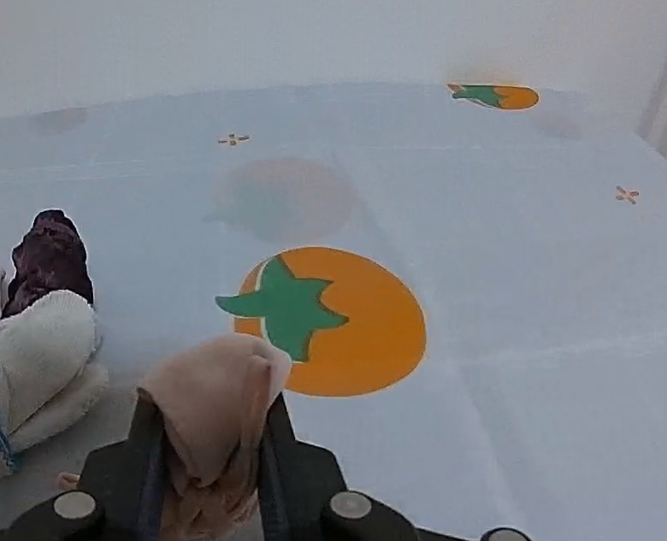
Given the persimmon-print tablecloth at (499,279) and the pink cloth at (213,408), the farther one from the lens is the persimmon-print tablecloth.
Checking point (244,323) against point (108,36), the one with less depth is point (244,323).
The z-distance from the camera to point (3,66) is 333 millimetres.
